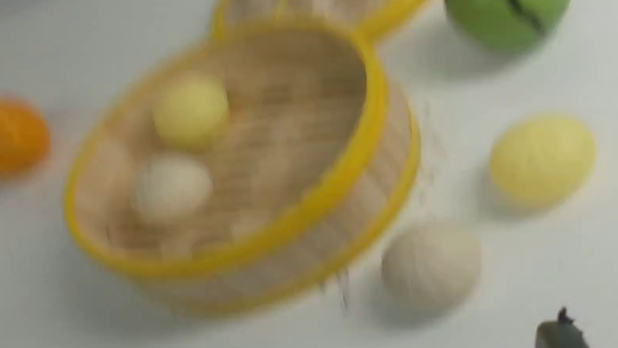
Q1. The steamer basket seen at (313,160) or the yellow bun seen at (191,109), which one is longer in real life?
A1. The steamer basket

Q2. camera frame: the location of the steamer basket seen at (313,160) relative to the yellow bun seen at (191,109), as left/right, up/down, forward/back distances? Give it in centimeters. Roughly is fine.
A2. 9 centimeters right / 4 centimeters down / 5 centimeters back

